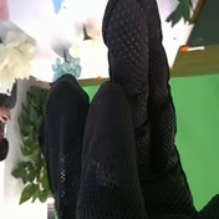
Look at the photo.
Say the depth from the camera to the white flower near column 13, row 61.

In camera coordinates, the white flower near column 13, row 61 has a depth of 18.5 centimeters.

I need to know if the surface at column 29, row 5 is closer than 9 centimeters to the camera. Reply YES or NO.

NO

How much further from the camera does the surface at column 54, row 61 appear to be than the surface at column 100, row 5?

The additional distance from the camera to the surface at column 54, row 61, beyond the surface at column 100, row 5, is 11.0 centimeters.

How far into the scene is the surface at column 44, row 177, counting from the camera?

The camera sees the surface at column 44, row 177 at a depth of 279.1 centimeters.

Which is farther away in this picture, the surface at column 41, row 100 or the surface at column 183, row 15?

In terms of distance to the camera, between the surface at column 41, row 100 and the surface at column 183, row 15 the larger belongs to the surface at column 41, row 100.

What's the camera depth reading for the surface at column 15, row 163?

The range from the camera to the surface at column 15, row 163 is 264.8 centimeters.

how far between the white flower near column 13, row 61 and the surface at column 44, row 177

The actual distance between the white flower near column 13, row 61 and the surface at column 44, row 177 is close to 292.4 centimeters.

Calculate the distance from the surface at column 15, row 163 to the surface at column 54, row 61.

Straight-line distance, the surface at column 15, row 163 to the surface at column 54, row 61: 291.6 centimeters.

